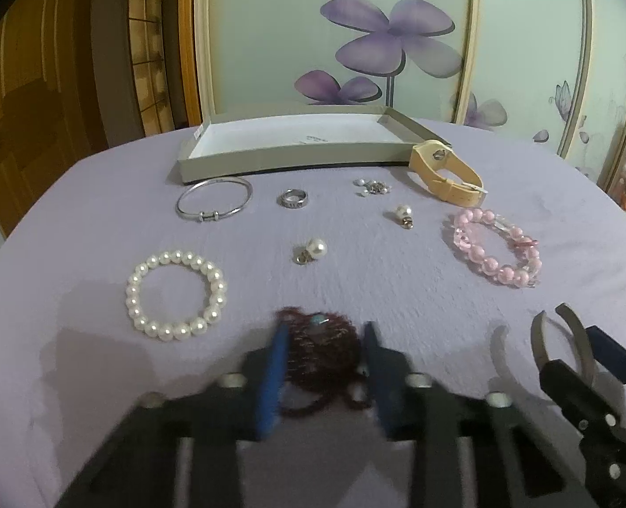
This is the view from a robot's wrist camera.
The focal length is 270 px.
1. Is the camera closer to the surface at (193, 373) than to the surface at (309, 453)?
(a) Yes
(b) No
(b) No
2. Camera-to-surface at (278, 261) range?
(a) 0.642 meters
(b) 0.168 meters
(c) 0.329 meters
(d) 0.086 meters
(b) 0.168 meters
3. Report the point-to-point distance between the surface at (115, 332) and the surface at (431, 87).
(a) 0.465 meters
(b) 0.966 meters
(b) 0.966 meters
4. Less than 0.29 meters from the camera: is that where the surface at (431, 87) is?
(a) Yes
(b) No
(b) No
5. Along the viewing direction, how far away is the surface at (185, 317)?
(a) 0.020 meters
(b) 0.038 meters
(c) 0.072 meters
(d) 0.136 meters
(d) 0.136 meters
